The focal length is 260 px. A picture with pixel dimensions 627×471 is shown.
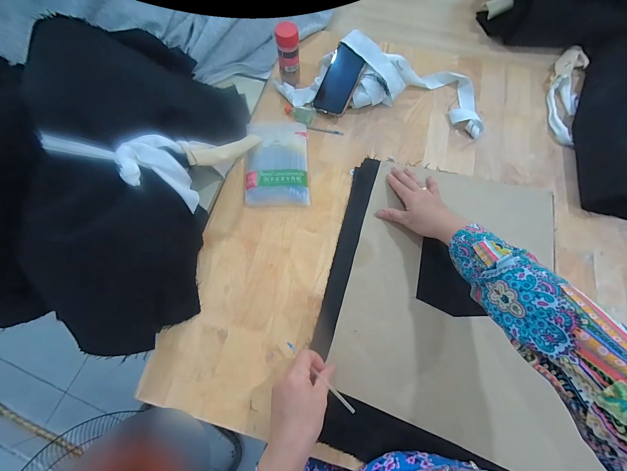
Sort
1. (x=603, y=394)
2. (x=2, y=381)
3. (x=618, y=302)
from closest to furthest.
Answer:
(x=603, y=394)
(x=618, y=302)
(x=2, y=381)

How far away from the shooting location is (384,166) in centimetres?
49.7

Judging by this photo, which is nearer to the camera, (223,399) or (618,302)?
(223,399)

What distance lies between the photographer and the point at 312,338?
402 mm

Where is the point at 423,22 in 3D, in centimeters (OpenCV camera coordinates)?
(28.3, -54.9, 68.5)

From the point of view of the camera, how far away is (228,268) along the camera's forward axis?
0.439 meters

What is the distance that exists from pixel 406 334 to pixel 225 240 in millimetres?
328

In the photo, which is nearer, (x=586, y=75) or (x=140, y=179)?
(x=140, y=179)

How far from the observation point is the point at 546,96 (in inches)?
21.84

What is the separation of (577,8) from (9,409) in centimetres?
206.2

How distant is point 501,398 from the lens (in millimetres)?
370

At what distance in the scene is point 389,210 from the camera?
44.7 cm

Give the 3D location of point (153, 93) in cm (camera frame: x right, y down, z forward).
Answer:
(-23.2, -20.5, 38.3)

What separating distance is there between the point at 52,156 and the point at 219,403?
388 mm

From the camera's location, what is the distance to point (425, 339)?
397mm

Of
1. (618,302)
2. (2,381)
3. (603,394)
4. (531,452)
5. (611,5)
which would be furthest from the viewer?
(2,381)

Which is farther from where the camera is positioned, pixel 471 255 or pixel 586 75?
pixel 586 75

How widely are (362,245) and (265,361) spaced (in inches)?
9.25

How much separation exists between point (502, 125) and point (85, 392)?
1.605 metres

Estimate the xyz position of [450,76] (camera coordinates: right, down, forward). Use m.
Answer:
(0.293, -0.339, 0.567)

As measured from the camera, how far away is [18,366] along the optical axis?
40.60 inches

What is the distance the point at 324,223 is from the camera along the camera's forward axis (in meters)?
0.464

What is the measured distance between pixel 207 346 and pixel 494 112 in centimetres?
69.0
